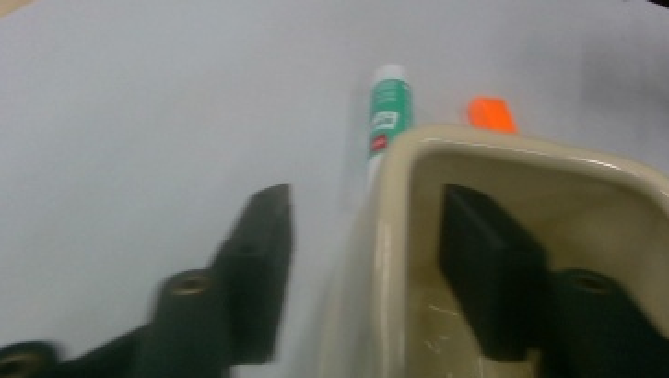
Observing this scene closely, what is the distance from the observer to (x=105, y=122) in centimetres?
21.7

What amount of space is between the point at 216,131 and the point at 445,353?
6.41 inches

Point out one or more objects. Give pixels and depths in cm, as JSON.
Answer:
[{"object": "cup", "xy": [599, 220], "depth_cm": 9.5}, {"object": "highlighter", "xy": [492, 115], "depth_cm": 24.9}, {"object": "glue stick", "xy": [387, 117], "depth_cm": 22.0}]

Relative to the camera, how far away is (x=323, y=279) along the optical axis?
18.7cm

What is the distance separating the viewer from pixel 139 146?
0.212 metres

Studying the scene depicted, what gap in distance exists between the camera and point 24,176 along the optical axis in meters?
0.192

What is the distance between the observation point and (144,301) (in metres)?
0.169

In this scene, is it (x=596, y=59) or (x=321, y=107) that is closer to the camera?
(x=321, y=107)

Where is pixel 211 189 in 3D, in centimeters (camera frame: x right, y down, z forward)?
(-6.4, 0.0, 20.5)

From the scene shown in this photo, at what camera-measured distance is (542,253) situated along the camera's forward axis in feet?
0.238

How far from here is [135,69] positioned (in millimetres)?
243

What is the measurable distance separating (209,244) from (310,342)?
65 mm

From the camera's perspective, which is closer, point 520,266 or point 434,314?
point 520,266

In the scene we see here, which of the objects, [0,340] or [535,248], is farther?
[0,340]

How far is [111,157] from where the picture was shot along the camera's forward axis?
8.09 inches

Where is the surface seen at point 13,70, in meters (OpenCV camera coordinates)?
(-0.185, -0.068, 0.227)

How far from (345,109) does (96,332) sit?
0.176 metres

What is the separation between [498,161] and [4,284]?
19.5cm
